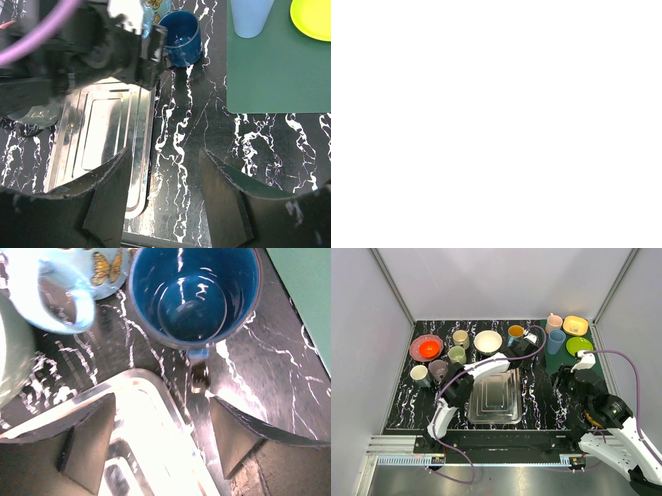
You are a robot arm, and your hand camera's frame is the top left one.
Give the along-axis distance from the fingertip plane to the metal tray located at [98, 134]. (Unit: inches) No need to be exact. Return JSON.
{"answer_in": 9}
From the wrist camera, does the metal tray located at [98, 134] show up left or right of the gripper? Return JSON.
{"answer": "left"}
